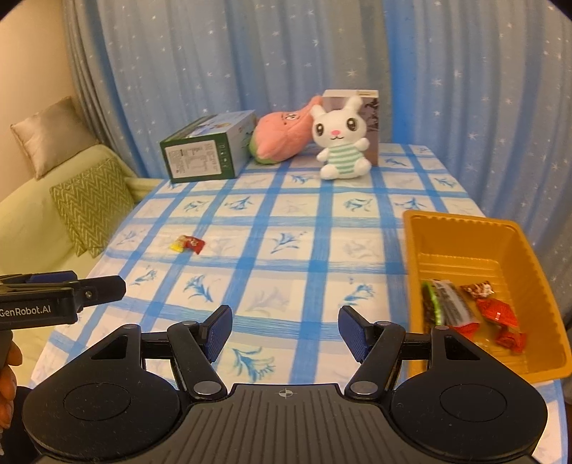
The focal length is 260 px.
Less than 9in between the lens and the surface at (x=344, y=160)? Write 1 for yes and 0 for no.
0
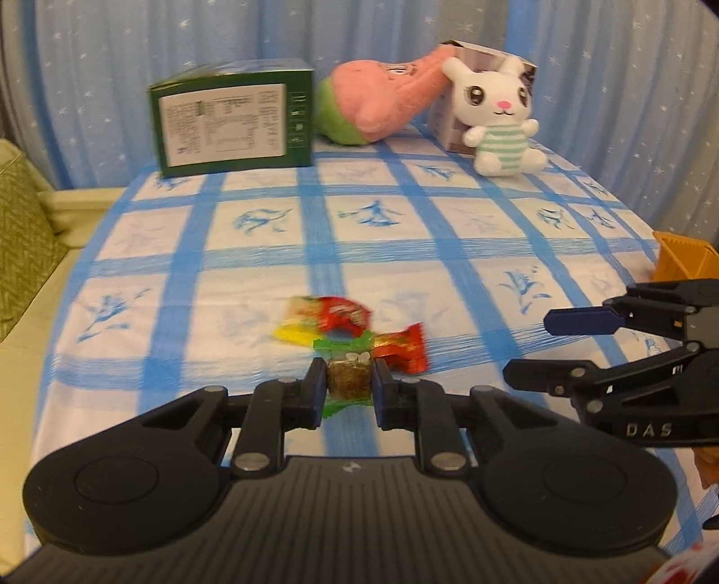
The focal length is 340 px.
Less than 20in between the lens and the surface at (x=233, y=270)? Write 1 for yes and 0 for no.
1
